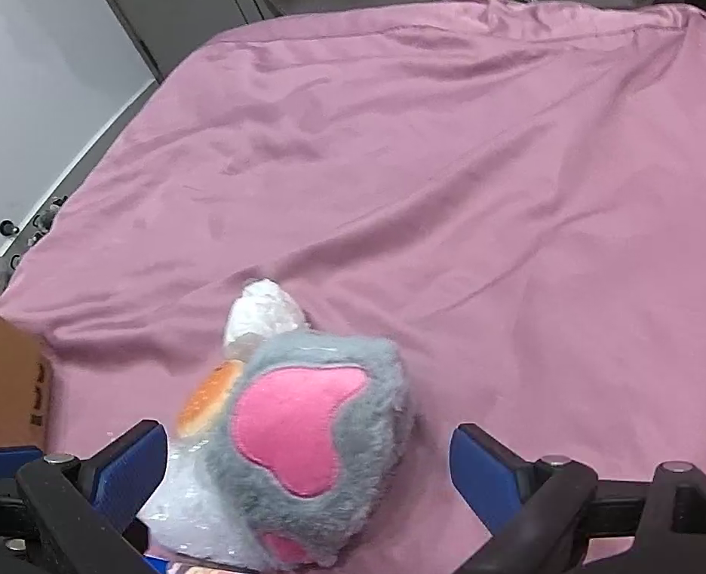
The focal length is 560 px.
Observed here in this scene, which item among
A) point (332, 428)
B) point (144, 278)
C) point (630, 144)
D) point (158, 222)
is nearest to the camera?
point (332, 428)

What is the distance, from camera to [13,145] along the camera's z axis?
4.140ft

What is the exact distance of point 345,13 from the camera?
0.51m

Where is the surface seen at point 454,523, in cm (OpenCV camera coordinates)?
(4.3, 9.7, 21.5)

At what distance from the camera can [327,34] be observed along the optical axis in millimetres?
500

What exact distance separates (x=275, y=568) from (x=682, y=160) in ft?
1.00

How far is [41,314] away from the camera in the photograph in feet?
1.31

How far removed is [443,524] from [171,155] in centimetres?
38.0

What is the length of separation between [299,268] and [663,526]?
0.28 m

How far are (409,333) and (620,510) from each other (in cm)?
20.5

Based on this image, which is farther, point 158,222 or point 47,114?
point 47,114

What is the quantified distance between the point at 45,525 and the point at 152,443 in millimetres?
57

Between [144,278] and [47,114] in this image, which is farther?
[47,114]

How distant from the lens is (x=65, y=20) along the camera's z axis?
1.29 metres

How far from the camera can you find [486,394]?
25.0 cm

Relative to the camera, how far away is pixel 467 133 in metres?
0.36

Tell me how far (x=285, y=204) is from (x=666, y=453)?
28.2cm

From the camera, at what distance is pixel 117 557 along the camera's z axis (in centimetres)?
6.0

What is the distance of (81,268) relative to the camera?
16.82 inches

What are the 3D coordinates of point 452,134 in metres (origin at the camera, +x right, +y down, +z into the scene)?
(0.067, -0.101, 0.363)

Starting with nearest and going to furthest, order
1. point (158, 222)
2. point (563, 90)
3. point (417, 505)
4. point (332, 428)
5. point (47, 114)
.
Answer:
point (332, 428) < point (417, 505) < point (563, 90) < point (158, 222) < point (47, 114)

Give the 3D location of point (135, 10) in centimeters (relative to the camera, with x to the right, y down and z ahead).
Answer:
(-61.5, -80.9, 140.4)

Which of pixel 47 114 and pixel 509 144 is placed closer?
pixel 509 144
